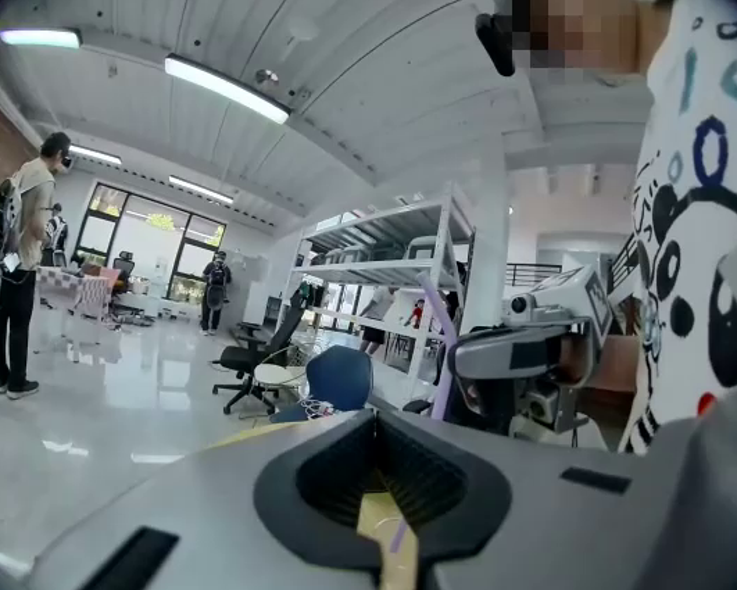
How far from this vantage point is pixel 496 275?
1375mm

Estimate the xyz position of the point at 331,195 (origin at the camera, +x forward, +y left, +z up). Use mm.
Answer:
(3513, 664, 1776)

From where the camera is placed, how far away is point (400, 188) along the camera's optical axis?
2514 millimetres

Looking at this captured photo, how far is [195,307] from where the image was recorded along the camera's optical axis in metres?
4.441

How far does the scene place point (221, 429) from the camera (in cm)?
126.2

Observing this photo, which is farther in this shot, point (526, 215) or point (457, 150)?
point (526, 215)

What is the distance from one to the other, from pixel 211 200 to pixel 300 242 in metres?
3.619

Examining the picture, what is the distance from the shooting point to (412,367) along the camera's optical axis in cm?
115.3

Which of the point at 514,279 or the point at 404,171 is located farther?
the point at 514,279

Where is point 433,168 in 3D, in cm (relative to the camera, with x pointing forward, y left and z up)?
(210.6, -71.9, 142.5)

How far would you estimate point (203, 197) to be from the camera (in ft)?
13.386

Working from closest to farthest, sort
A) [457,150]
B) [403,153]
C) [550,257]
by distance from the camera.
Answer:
[457,150]
[403,153]
[550,257]

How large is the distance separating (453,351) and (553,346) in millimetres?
89

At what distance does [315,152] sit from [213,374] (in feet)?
10.276

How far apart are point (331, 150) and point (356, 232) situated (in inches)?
42.23

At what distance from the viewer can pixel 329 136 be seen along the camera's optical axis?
217.1 centimetres

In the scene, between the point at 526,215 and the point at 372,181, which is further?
the point at 526,215

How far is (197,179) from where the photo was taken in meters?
3.294

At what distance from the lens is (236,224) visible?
15.607ft

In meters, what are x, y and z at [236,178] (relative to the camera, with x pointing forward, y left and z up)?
(3.179, 2.362, 2.122)

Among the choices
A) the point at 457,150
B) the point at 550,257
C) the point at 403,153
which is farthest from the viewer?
the point at 550,257

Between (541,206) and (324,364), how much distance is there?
8345 mm

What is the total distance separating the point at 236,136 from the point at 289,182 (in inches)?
46.88
